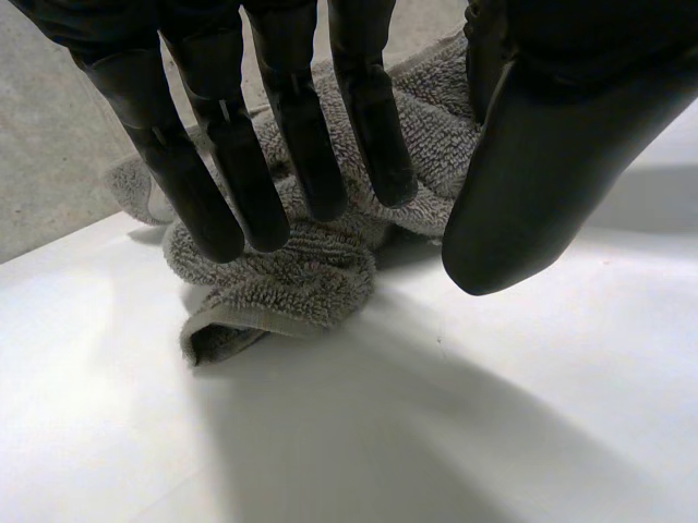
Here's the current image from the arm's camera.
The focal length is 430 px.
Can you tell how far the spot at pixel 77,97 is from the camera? 21.0 inches.
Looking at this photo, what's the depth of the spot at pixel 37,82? 20.1 inches.
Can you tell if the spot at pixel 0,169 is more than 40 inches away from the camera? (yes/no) No.
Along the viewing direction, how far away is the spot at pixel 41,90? 20.3 inches.
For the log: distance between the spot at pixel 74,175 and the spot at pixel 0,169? 3.0 inches.
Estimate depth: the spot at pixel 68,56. 20.5 inches.
